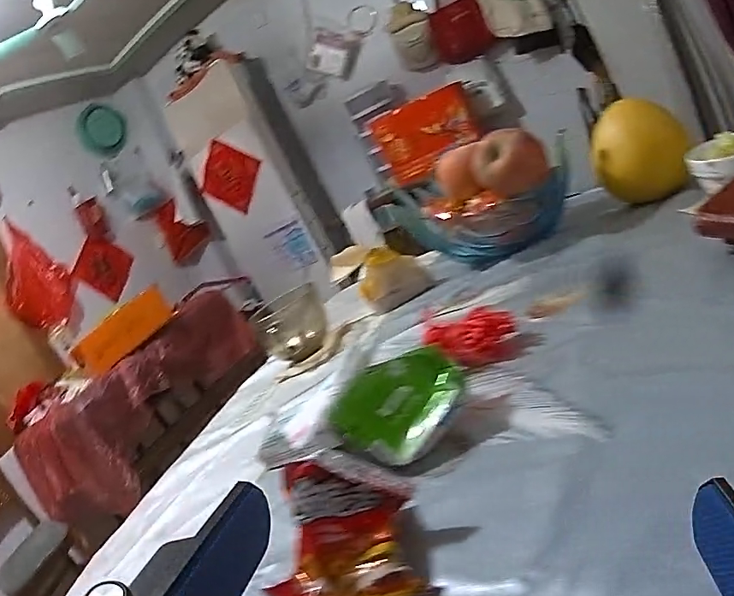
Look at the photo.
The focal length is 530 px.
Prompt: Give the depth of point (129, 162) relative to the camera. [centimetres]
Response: 308 centimeters

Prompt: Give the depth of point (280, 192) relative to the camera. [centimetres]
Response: 268 centimeters

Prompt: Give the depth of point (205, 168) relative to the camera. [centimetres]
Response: 280 centimeters

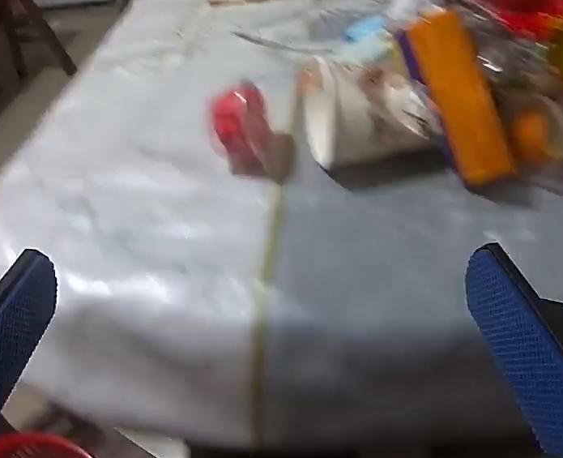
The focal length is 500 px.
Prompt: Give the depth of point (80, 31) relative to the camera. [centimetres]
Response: 224 centimeters

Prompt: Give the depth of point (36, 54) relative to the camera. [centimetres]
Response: 183 centimeters

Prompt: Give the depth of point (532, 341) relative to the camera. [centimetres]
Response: 8 centimeters

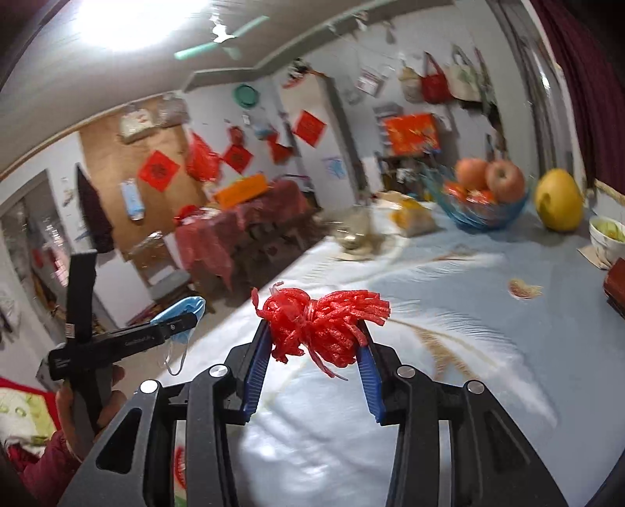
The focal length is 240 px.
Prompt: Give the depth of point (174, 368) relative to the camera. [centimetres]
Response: 33 centimeters

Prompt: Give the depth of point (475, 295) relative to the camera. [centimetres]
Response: 28 centimeters

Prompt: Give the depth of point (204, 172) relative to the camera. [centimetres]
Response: 216 centimeters

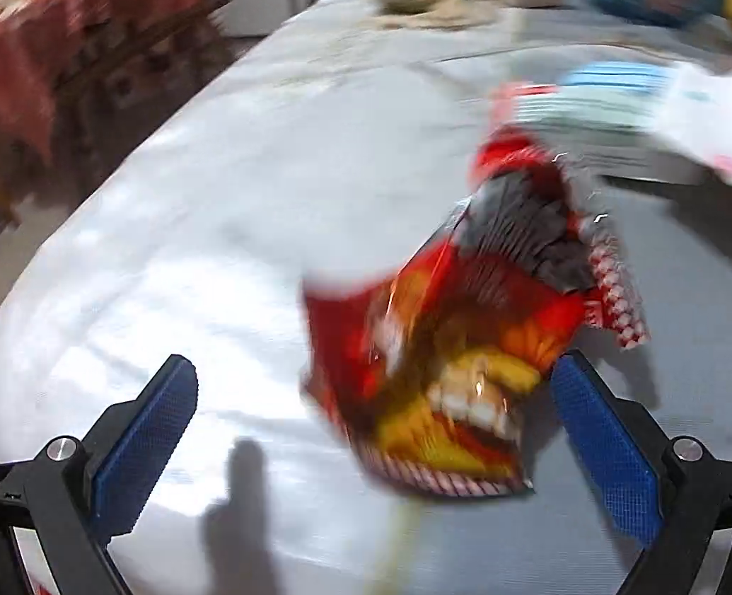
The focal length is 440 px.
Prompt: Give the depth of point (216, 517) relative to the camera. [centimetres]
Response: 11 centimeters

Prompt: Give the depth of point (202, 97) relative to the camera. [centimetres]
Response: 28 centimeters

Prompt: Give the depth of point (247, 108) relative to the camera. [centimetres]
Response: 26 centimeters

